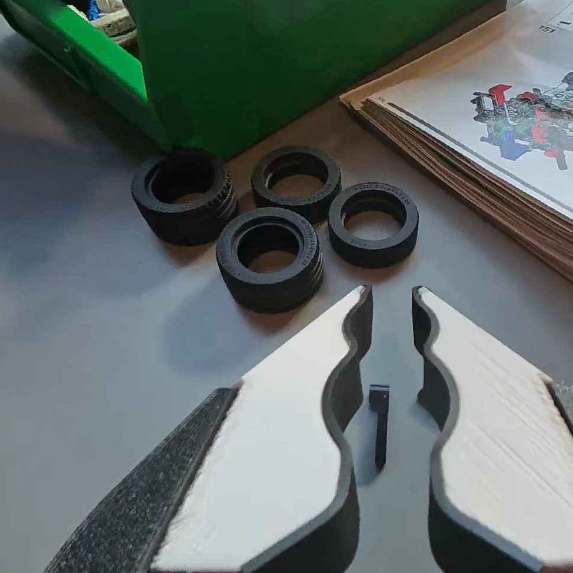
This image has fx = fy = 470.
Find which of the smooth grey table located at (34, 325) and the spot at pixel (202, 518) lies farther from the camera. -> smooth grey table located at (34, 325)
Find which of the spot at pixel (23, 387) and the spot at pixel (355, 172) lies farther from the camera. -> spot at pixel (355, 172)
Find which of the spot at pixel (402, 397) and the spot at pixel (145, 155) lies farther from the camera. -> spot at pixel (145, 155)
Find which of the spot at pixel (511, 490) and the spot at pixel (353, 142) lies farther from the camera. -> spot at pixel (353, 142)
Estimate the real-world distance between the spot at pixel (353, 142) and the smooth grey table located at (34, 325). (in millimeters) Leave out the unit. -> 176
Could you work out the distance between the spot at pixel (402, 397) and the spot at pixel (145, 155) (millimeters)? Leave out the unit. -> 191
What is the true 3D distance from the spot at pixel (202, 518) to the spot at pixel (511, 490) (millimeters)? Leave out the unit. -> 47
